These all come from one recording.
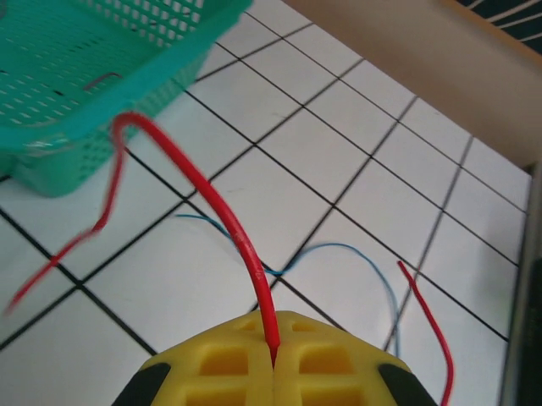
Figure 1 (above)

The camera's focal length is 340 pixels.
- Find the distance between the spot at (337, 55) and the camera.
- Its depth is about 50 centimetres.
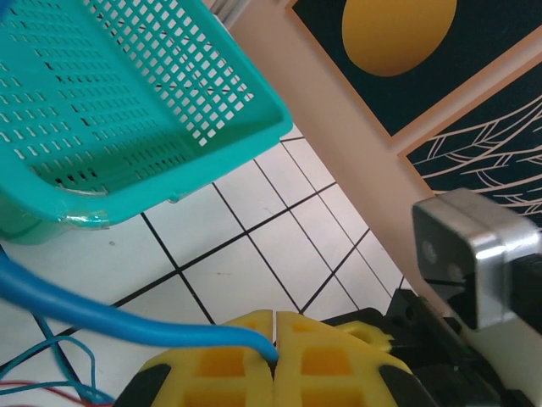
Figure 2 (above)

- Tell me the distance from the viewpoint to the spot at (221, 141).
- Roughly 34 centimetres.
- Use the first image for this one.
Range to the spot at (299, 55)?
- Depth: 46 centimetres.
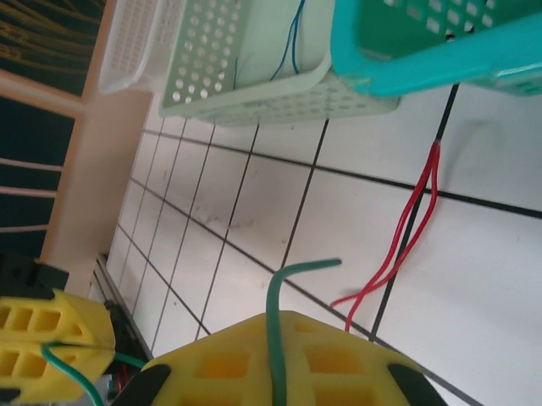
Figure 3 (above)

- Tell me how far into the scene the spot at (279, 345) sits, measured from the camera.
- Looks like 7 centimetres.
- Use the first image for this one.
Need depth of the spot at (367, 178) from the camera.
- The spot at (367, 178) sits about 37 centimetres away.
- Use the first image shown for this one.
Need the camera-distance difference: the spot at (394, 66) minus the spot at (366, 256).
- The gap is 24 centimetres.
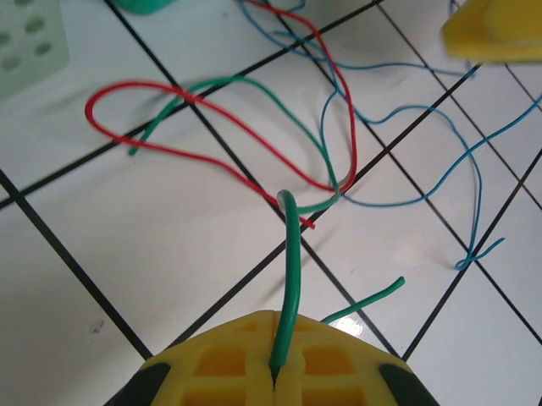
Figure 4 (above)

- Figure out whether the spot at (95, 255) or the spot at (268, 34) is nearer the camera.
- Closer: the spot at (95, 255)
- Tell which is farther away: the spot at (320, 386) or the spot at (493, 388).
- Looks like the spot at (493, 388).
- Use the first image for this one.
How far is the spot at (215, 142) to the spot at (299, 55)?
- Roughly 22 centimetres.
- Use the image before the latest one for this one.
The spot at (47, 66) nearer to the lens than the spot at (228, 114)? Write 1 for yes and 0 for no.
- 0
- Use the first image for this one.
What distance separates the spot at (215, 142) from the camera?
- Roughly 32 centimetres.
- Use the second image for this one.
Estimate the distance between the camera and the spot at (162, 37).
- Depth: 35 centimetres.
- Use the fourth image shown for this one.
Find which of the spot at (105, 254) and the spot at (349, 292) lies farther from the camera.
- That would be the spot at (349, 292).
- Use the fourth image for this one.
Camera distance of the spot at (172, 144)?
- Looks like 19 centimetres.
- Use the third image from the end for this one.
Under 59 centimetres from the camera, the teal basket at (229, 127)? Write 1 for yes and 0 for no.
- 1
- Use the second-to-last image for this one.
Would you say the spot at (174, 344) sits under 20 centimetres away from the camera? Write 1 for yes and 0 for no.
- 0
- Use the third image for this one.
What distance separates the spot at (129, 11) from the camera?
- Somewhere near 56 centimetres.
